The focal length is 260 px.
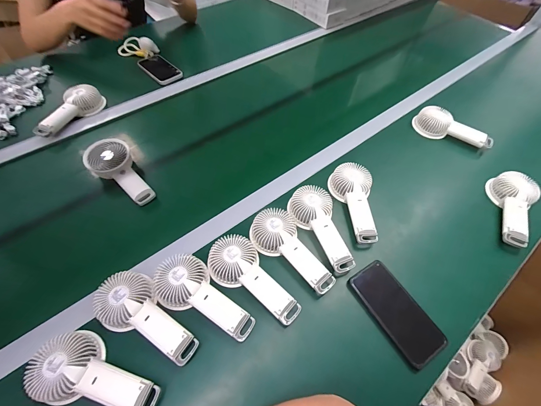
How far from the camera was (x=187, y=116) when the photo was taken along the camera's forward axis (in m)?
0.764

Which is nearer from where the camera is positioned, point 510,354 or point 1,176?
point 1,176

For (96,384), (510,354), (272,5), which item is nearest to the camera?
(96,384)

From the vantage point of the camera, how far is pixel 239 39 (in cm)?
105.2

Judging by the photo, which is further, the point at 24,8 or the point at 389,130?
the point at 24,8

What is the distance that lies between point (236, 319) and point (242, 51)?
3.311 ft

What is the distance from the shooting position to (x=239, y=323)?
0.402 m

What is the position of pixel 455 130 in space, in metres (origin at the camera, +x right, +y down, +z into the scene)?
(0.460, -0.181, 0.659)

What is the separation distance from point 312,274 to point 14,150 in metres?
0.697

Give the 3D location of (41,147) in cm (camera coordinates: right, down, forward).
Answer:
(-50.6, -12.2, 58.5)

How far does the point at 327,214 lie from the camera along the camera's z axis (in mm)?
500

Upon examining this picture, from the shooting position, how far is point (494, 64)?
3.333 ft

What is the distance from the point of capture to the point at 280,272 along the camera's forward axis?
478 millimetres

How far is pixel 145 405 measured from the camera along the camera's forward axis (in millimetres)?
344

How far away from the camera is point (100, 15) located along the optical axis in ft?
2.099

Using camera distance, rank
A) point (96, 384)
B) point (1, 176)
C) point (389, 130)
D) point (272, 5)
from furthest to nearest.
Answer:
point (272, 5) → point (389, 130) → point (1, 176) → point (96, 384)

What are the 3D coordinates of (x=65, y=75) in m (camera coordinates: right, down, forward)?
(-0.657, -0.408, 0.849)

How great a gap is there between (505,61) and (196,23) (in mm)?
1183

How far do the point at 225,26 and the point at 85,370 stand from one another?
114.4cm

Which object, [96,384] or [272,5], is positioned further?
[272,5]

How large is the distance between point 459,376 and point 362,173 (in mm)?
754

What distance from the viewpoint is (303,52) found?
39.70 inches

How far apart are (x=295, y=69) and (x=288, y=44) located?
0.313ft
